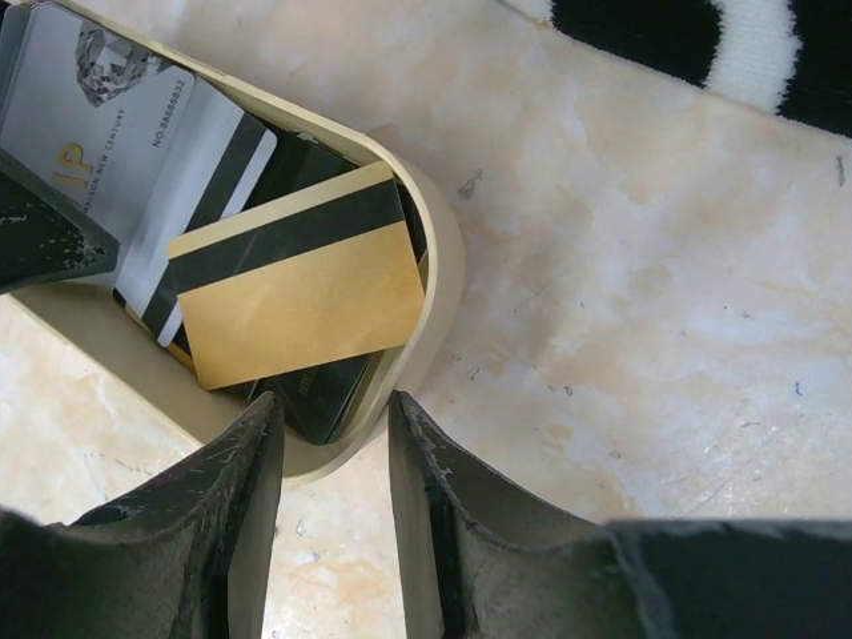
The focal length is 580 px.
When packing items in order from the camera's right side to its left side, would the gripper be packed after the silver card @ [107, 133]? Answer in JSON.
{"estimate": "no"}
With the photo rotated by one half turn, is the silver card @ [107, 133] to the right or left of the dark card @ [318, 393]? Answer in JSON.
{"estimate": "right"}
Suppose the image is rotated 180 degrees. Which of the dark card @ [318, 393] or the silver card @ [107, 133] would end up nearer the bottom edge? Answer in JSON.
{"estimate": "the silver card"}
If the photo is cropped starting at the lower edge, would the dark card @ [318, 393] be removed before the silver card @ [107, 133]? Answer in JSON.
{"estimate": "yes"}
